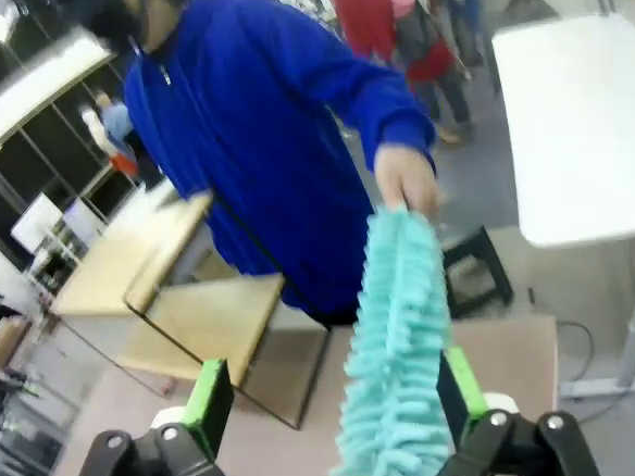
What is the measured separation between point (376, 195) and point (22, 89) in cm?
588.8

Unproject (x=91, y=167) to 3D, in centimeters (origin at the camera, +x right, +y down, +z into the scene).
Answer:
(-384.6, -122.2, 586.4)

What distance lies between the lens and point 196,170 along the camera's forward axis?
70.4 centimetres

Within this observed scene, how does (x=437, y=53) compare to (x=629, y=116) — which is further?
(x=437, y=53)

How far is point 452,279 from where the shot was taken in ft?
5.360

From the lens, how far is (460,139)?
243.9cm

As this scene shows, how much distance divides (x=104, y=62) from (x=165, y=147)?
22.044 ft

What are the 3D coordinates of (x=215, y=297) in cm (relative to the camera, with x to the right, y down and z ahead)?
(-18.5, 10.7, 69.3)

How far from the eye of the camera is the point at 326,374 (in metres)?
0.649

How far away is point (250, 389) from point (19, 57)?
655.3cm

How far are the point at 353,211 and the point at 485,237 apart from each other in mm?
738

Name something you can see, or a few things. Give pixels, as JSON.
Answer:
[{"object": "duster", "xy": [399, 360]}]

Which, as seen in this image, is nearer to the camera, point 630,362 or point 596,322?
point 630,362

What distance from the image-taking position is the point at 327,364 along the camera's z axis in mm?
664

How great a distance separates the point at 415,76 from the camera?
7.276 ft

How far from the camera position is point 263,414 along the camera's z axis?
0.653 meters

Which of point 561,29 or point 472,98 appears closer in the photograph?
point 561,29

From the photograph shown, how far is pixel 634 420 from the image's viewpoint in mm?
815
